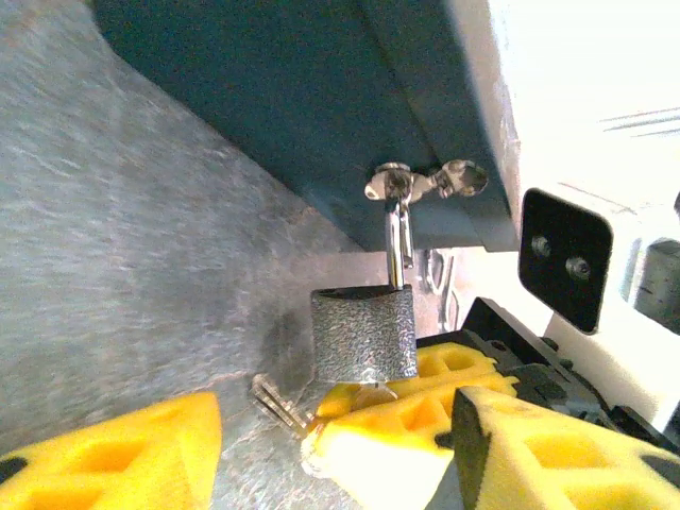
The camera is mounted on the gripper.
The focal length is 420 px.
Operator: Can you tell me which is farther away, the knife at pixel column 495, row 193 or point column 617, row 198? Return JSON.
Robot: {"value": null}
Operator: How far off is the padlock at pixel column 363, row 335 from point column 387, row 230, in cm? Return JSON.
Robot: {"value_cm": 3.3}
